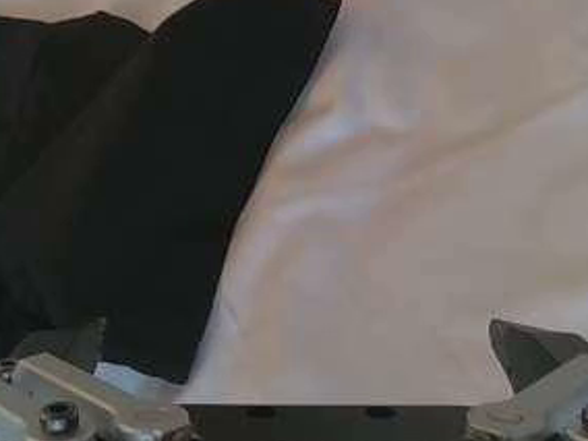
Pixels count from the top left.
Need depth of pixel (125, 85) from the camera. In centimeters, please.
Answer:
Looks like 31.6 cm.
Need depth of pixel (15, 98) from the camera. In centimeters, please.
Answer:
Looks like 38.5 cm.
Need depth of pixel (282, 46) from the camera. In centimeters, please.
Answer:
Looks like 32.6 cm.
